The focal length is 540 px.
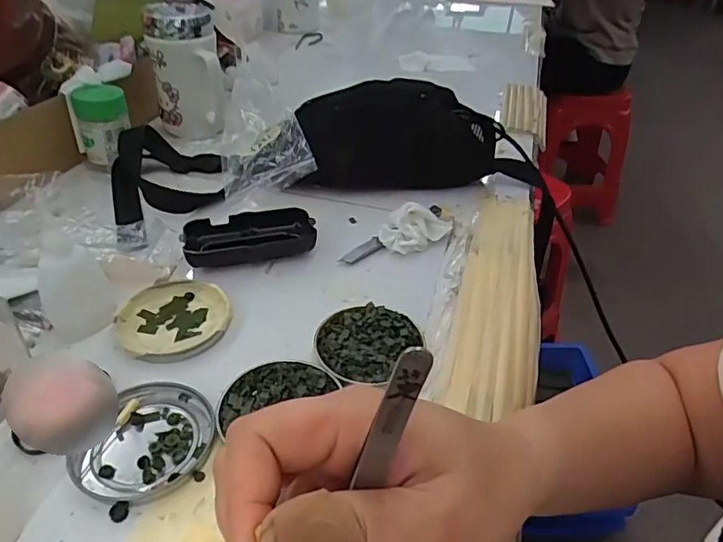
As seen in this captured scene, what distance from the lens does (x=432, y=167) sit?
24.59 inches

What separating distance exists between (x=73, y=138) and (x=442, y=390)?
1.566ft

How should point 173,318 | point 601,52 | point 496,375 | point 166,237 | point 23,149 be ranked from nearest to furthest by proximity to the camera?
point 496,375
point 173,318
point 166,237
point 23,149
point 601,52

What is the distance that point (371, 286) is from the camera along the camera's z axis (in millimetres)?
450

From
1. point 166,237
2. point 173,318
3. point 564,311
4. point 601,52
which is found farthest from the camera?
point 601,52

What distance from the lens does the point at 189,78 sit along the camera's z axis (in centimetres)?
61.8

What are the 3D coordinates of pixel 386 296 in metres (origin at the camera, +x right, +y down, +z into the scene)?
(0.021, 0.021, 0.443)

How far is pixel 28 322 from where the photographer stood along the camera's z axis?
15.83 inches

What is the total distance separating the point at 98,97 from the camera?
1.850 feet

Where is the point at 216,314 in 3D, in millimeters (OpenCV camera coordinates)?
(-112, 34, 420)

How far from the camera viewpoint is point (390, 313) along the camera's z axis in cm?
40.8

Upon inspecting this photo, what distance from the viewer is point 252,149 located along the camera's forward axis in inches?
21.95

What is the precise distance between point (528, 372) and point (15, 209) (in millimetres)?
490

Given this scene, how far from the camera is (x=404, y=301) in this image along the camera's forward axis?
44.0 cm

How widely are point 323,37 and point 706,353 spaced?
3.172 feet

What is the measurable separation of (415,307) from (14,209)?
39.5cm

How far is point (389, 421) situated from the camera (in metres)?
0.160

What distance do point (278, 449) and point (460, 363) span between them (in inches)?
9.26

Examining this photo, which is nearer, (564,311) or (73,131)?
(73,131)

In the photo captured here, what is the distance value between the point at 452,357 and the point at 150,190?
0.327m

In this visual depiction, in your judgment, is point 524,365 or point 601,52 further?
point 601,52

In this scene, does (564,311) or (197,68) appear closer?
(197,68)

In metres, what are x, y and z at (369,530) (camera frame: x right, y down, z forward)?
(0.003, 0.077, 0.160)
